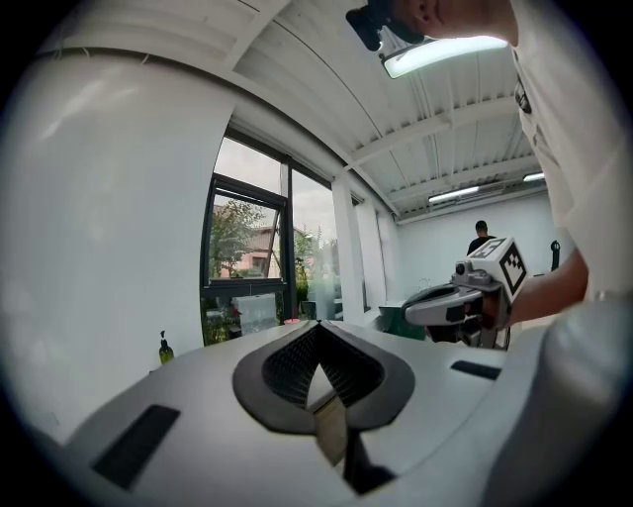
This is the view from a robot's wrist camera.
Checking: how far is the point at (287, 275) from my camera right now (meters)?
1.36
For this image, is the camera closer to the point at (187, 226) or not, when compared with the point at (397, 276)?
yes
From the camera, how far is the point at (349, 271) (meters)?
1.86
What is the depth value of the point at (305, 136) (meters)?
1.48
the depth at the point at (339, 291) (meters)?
2.24
